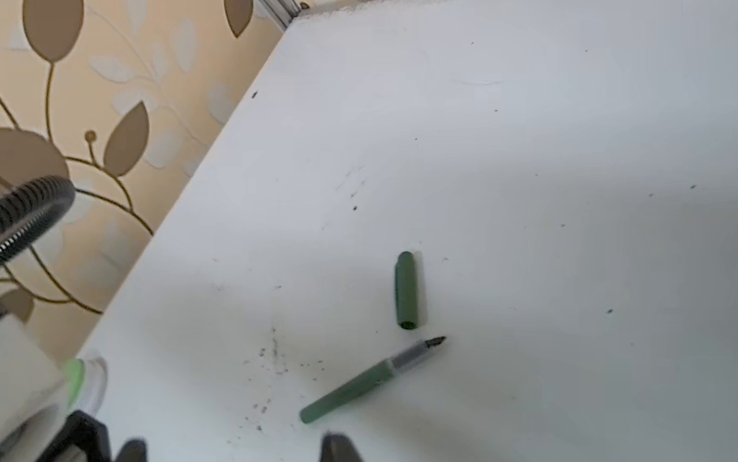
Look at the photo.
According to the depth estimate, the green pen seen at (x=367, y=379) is 41.5 centimetres from the camera.
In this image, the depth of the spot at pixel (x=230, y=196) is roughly 66.1 centimetres.
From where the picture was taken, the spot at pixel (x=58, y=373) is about 10.8 centimetres away.
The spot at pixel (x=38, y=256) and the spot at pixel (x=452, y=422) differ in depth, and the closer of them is the spot at pixel (x=452, y=422).
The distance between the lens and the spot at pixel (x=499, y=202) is 44.7 centimetres.
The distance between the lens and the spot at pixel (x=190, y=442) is 48.5 centimetres.
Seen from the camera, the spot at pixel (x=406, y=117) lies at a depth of 55.6 centimetres.
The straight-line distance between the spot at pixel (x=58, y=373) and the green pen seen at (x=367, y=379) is 32.0 centimetres.
